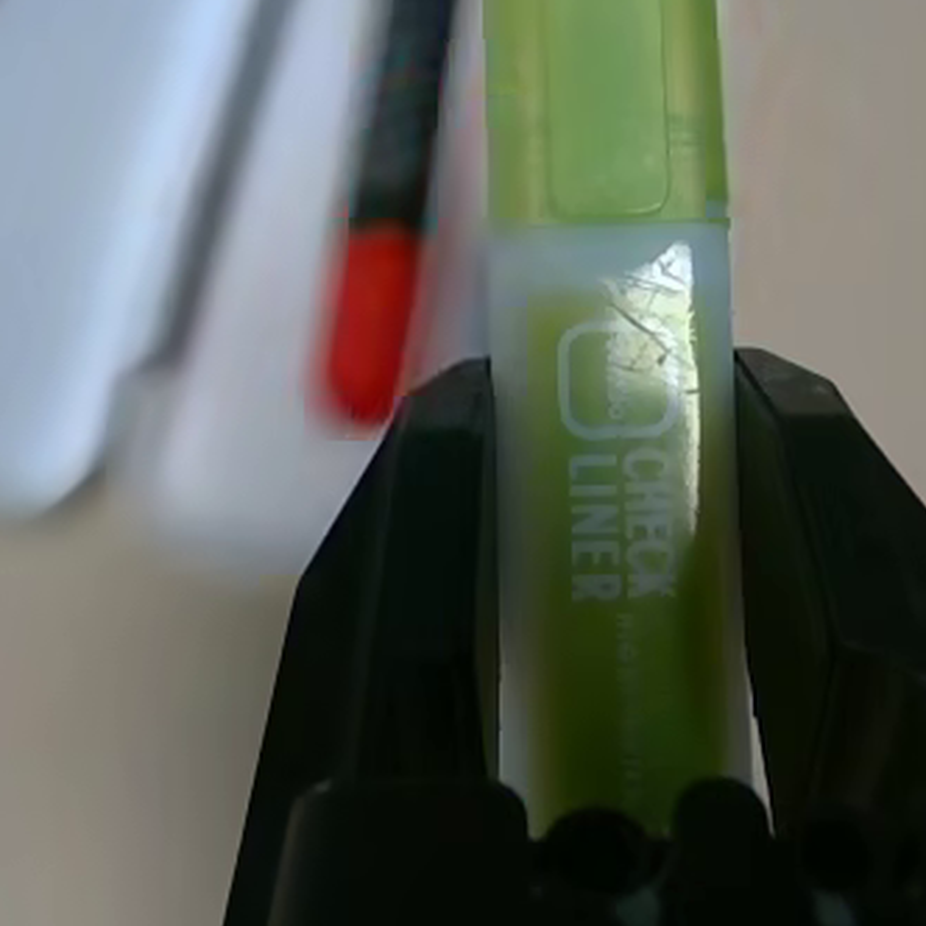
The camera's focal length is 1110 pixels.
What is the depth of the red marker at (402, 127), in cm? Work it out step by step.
True span ≈ 1.2 cm
Edge pixels: (370, 122), (436, 133)
Apparent span = √((436 - 370)² + (133 - 122)²) = 67 px
Depth = focal length · true span / apparent span = 1110 · 1.2 / 67 = 19.9 cm
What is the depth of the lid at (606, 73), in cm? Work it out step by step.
True span ≈ 2.3 cm
Edge pixels: (488, 79), (719, 68)
Apparent span = √((719 - 488)² + (79 - 68)²) = 231 px
Depth = focal length · true span / apparent span = 1110 · 2.3 / 231 = 11.1 cm
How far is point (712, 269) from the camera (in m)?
0.105
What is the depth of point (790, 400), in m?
0.102
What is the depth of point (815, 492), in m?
0.090
